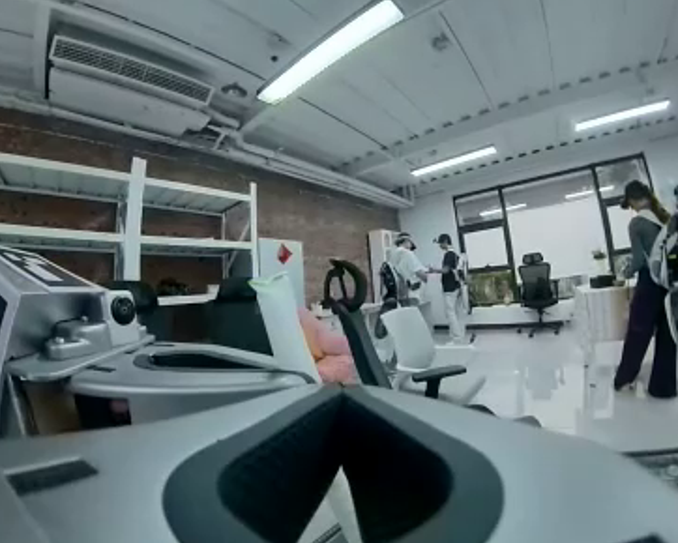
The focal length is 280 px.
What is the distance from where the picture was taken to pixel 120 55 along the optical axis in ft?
3.94

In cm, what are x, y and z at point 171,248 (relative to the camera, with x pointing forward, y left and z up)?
(191.8, 123.1, 14.8)

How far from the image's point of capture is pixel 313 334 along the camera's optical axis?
91.61 inches

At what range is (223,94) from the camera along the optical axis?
6.715ft

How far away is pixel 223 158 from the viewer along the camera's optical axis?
2581 millimetres

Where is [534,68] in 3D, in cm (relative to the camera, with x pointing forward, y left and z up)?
(178.0, -172.3, 173.3)

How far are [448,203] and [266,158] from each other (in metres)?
3.11

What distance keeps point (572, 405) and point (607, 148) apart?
3.59 m

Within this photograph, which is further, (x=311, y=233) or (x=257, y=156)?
(x=311, y=233)

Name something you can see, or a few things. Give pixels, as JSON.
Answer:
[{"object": "straw", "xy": [274, 334]}]

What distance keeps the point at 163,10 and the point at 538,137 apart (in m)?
4.19

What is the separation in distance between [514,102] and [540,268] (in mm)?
2231

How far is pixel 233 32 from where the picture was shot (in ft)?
4.64

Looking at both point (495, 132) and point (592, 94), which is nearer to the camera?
point (592, 94)

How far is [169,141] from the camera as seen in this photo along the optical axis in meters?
2.07

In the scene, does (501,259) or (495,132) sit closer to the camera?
(495,132)

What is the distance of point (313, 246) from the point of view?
11.052 ft

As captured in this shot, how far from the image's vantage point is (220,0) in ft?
3.78
